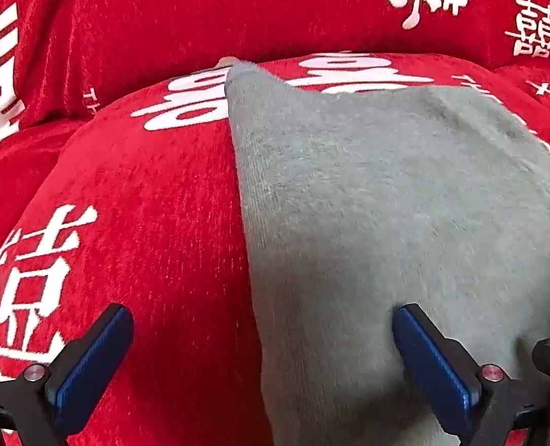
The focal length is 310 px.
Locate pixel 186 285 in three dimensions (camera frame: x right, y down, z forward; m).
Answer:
(-0.053, 0.038, 0.181)

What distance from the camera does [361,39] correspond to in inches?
17.24

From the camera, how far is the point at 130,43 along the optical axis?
0.392m

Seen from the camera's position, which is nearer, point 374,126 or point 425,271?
point 425,271

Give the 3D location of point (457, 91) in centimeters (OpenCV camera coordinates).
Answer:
(15.4, -10.9, 21.4)

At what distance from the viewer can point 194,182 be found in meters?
0.241

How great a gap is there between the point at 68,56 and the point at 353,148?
513 mm

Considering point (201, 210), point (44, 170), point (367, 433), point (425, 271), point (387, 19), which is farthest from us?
point (387, 19)

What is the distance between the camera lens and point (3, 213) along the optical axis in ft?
0.947

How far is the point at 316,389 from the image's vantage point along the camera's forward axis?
9.9 centimetres

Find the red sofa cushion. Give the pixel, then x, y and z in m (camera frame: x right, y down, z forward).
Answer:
[138, 235], at (-0.097, 0.009, 0.209)

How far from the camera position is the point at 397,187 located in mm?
141

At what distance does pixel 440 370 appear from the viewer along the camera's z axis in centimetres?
7.3

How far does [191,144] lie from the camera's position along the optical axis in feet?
0.927

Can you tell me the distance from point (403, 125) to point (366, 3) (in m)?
0.348

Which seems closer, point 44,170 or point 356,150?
point 356,150

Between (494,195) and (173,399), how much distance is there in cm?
20.0
